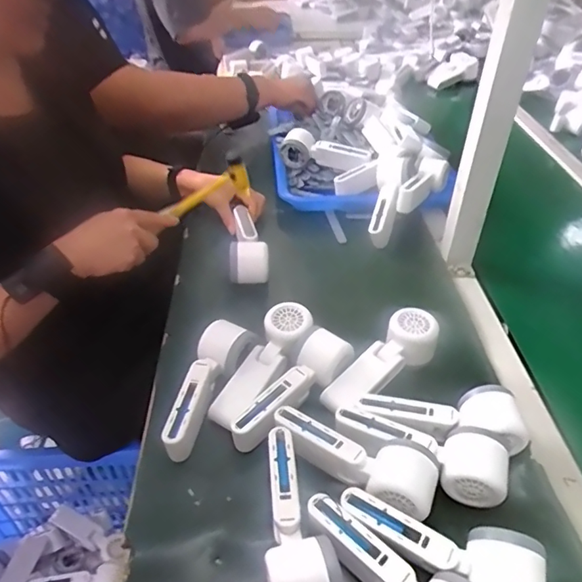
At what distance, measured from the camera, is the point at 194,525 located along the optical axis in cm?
46.7

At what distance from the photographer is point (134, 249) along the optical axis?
2.056 feet

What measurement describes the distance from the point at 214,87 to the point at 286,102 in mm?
204

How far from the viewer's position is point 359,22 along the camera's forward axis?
1665 millimetres

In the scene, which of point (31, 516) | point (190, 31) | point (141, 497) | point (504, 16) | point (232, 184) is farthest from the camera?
point (190, 31)

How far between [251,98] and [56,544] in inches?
36.64

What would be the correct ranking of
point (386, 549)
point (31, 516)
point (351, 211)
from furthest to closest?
point (31, 516) → point (351, 211) → point (386, 549)

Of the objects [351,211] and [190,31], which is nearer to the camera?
[351,211]

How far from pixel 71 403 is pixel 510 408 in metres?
0.69

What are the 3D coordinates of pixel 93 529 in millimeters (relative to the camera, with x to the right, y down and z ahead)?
(-377, 455, 958)

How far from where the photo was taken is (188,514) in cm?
47.4

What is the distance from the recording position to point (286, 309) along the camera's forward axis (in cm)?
60.5

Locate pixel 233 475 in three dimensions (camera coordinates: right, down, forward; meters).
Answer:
(-0.058, 0.186, 0.506)

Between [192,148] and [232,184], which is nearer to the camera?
[232,184]

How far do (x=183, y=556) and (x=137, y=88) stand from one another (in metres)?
0.80

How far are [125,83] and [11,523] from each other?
0.87 meters

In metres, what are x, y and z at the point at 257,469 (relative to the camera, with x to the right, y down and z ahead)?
(-0.035, 0.183, 0.513)

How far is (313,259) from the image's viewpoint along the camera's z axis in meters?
0.82

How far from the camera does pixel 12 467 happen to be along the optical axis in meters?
0.88

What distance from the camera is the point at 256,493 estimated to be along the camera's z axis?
0.49 metres

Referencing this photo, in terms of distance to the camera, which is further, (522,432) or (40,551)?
(40,551)

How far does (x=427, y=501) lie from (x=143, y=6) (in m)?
1.60

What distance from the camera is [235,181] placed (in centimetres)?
75.8
